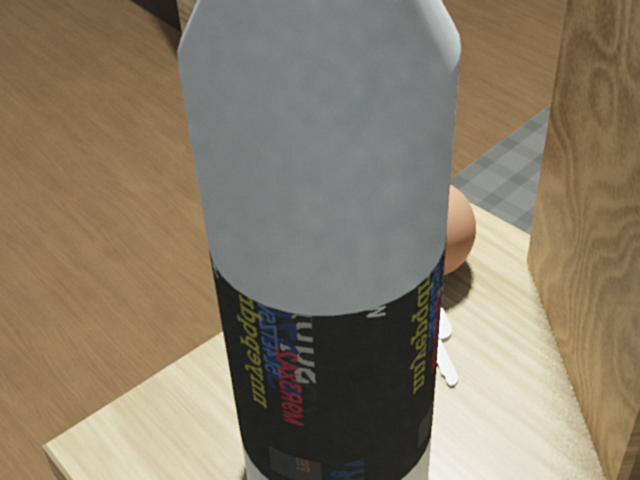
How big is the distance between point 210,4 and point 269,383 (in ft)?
0.475

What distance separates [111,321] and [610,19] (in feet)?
3.967

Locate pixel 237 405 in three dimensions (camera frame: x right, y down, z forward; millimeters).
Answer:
(-34, 69, 382)

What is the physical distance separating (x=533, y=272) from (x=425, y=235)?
24.3 centimetres

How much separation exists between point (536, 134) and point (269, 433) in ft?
1.148

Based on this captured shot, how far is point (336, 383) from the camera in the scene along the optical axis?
33.0cm

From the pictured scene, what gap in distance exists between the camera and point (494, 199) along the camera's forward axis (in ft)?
1.912

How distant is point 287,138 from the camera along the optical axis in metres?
0.257

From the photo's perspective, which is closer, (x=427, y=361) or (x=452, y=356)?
(x=427, y=361)

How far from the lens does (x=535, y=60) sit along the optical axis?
199.2 centimetres

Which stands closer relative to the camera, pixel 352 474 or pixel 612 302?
pixel 352 474

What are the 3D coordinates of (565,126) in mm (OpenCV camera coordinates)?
(120, -55, 445)

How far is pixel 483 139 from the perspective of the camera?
5.872ft

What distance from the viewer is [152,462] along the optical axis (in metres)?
0.448

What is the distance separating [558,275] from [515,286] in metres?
0.050

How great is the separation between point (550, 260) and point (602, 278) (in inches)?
3.13

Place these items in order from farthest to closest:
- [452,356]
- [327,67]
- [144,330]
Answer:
[144,330], [452,356], [327,67]

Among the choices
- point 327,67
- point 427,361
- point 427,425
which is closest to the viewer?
point 327,67

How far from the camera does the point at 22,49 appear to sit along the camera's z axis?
2113 millimetres

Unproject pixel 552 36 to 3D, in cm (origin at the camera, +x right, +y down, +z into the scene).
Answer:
(52.5, -45.9, 206.2)

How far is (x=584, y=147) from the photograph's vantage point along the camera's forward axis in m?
0.420

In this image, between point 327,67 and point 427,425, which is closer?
point 327,67

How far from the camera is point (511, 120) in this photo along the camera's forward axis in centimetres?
183.3
